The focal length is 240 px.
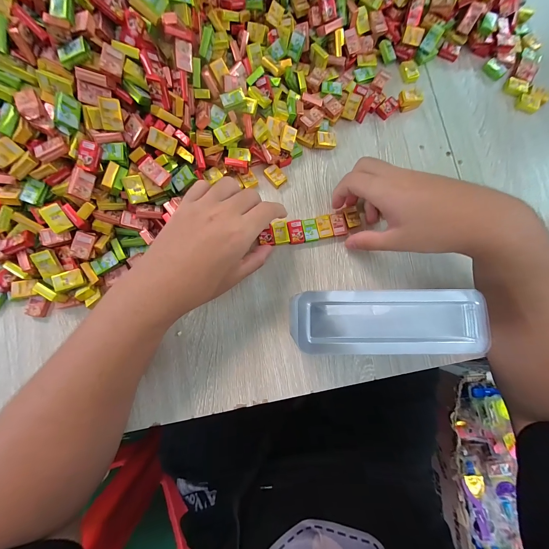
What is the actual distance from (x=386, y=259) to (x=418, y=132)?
6.84 inches

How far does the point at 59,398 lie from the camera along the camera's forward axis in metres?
0.186

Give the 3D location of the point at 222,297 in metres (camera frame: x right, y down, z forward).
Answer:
(-0.059, 0.026, 0.275)

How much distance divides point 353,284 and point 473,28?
0.380m

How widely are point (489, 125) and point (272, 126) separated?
28.7cm

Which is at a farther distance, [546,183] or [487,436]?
[487,436]

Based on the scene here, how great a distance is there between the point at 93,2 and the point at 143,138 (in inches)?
4.27

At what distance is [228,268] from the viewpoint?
8.36 inches

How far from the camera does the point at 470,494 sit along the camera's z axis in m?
0.560

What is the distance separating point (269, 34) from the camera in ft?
0.948

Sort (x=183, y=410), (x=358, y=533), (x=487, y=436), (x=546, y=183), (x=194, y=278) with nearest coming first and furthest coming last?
(x=194, y=278) < (x=183, y=410) < (x=358, y=533) < (x=546, y=183) < (x=487, y=436)

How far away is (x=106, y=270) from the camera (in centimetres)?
26.0

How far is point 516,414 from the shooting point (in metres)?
0.266

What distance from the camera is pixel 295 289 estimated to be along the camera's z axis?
0.278 meters

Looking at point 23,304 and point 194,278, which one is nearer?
point 194,278

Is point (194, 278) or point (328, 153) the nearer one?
point (194, 278)

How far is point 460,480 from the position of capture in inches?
22.28

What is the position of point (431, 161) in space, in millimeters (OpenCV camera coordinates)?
(198, -143, 308)

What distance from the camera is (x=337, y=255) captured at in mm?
285

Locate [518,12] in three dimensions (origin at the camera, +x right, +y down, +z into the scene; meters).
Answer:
(0.336, -0.360, 0.335)

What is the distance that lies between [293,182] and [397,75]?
21.0cm

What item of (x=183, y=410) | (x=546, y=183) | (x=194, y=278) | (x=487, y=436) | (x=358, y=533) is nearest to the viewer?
(x=194, y=278)

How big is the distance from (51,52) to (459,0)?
1.526 ft
